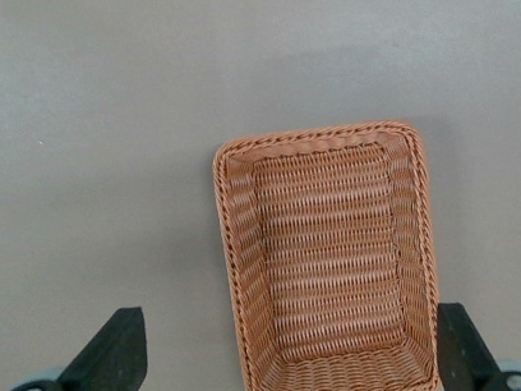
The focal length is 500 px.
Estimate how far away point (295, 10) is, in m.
0.612
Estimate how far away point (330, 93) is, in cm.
62.1
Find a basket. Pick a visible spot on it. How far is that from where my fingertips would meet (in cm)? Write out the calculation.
Where the fingertips would meet: at (292, 313), depth ≈ 16.4 cm
Basket: at (323, 208), depth ≈ 63.5 cm
Ahead = object depth − fingertip depth = 63.5 − 16.4 = 47.1 cm
Right of the fingertips ≈ 0.9 cm
Down from the fingertips ≈ 3.7 cm
Straight-line distance = √(ahead² + right² + down²) = √(47.1² + 0.9² + 3.7²) = 47.3 cm
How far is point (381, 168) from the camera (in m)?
0.628
